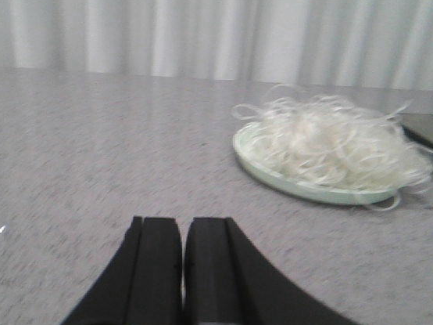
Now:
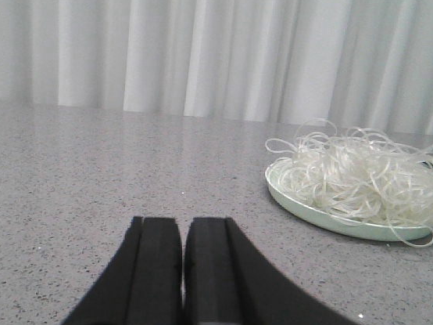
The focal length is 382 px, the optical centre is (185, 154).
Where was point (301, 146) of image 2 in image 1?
[269, 111]
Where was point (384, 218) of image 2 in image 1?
[349, 184]
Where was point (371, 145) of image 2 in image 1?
[336, 111]
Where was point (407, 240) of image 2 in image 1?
[370, 204]
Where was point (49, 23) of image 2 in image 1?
out of view
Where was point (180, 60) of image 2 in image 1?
[146, 17]
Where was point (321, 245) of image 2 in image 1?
[288, 212]
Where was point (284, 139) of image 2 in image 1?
[253, 101]
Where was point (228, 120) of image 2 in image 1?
[198, 80]
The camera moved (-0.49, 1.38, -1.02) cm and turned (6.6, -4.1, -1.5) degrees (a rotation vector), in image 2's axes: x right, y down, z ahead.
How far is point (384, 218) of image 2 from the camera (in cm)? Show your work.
Same point in image 1: (349, 184)
Lens distortion: small
With the camera's turn undone = (349, 184) rotated by (-6.6, 4.1, 1.5) degrees = (384, 236)
Disparity in y = 236 − 218 = 18 px
Pixels from centre = 236 − 154 = 82 px
Depth = (focal length × move down − pixels from centre × move ahead) / disparity = (382 × 1.38 − 82 × (-1.02)) / 18 = (527.16 − (-83.64)) / 18 = 610.8 / 18 = 33.9 cm
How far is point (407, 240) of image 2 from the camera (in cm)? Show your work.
Same point in image 1: (370, 204)
Lens distortion: small
With the camera's turn undone = (370, 204) rotated by (-6.6, 4.1, 1.5) degrees = (408, 258)
Disparity in y = 258 − 240 = 18 px
Pixels from centre = 258 − 154 = 104 px
Depth = (focal length × move down − pixels from centre × move ahead) / disparity = (382 × 1.38 − 104 × (-1.02)) / 18 = (527.16 − (-106.08)) / 18 = 633.24 / 18 = 35.2 cm
